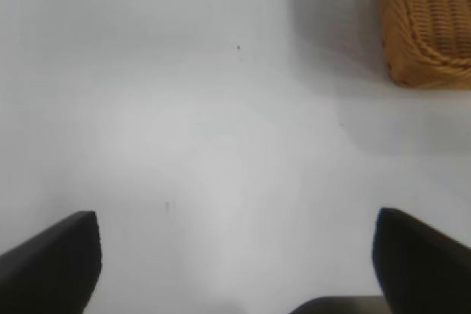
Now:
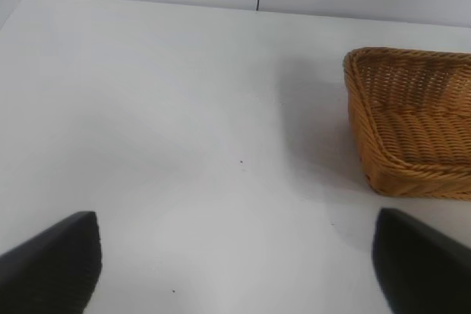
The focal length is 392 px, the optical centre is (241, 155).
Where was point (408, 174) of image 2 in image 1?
[443, 71]
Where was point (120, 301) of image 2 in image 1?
[111, 215]
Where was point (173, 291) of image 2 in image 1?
[168, 203]
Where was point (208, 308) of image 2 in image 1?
[206, 220]
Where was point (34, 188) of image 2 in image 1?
out of view
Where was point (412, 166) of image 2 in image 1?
[451, 61]
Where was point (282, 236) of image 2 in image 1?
[287, 139]
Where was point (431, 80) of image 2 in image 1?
out of view
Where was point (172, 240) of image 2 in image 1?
[163, 146]
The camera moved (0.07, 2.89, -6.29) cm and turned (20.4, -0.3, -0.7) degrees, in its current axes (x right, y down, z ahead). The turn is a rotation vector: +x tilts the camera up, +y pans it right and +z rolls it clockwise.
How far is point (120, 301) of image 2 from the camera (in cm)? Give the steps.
In image 1: (111, 215)
Lens distortion: small
With the camera's turn undone = (111, 215) rotated by (-20.4, 0.3, 0.7) degrees = (95, 371)
Disparity in y = 371 − 301 = 70 px
Pixels from centre = 371 − 155 = 216 px
Depth = (focal length × move down − pixels from centre × move ahead) ÷ disparity = (392 × 2.89 − 216 × (-6.29)) ÷ 70 = (1132.88 − (-1358.64)) ÷ 70 = 2491.52 ÷ 70 = 35.6 cm
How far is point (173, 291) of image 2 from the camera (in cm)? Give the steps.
In image 1: (168, 203)
Lens distortion: small
With the camera's turn undone = (168, 203) rotated by (-20.4, 0.3, 0.7) degrees = (160, 357)
Disparity in y = 357 − 291 = 66 px
Pixels from centre = 357 − 155 = 202 px
Depth = (focal length × move down − pixels from centre × move ahead) ÷ disparity = (392 × 2.89 − 202 × (-6.29)) ÷ 66 = (1132.88 − (-1270.58)) ÷ 66 = 2403.46 ÷ 66 = 36.4 cm
